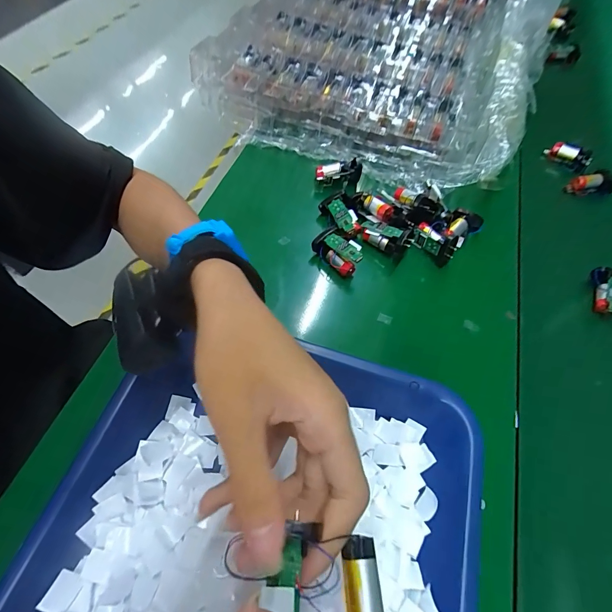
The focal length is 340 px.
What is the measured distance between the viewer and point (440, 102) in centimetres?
40.6

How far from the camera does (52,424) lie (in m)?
0.263

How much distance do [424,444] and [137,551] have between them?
0.205 m

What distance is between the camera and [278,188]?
0.458 metres

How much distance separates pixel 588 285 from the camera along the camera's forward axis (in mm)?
361

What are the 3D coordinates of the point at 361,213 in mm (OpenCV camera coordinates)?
(60, -100, 370)

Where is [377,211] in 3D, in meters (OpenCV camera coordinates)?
(0.074, -0.099, 0.357)

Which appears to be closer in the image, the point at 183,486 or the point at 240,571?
the point at 240,571

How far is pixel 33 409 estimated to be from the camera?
25.9 centimetres

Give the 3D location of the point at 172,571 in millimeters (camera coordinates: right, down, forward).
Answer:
(-81, 161, 200)

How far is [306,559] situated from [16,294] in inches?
10.99

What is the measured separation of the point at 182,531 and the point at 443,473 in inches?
7.09

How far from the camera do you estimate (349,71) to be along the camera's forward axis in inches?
16.21

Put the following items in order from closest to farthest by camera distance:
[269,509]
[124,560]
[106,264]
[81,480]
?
[269,509] < [124,560] < [81,480] < [106,264]

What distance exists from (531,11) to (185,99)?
7.331 ft

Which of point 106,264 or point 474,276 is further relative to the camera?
point 106,264

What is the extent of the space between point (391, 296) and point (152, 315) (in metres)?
0.274

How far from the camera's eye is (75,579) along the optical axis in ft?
0.634

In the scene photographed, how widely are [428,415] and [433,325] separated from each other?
188 mm

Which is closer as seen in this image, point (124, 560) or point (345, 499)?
point (345, 499)

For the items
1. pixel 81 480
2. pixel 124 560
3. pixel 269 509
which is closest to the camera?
pixel 269 509

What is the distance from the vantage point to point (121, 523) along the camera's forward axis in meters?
0.207

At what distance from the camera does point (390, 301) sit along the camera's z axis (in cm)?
40.1
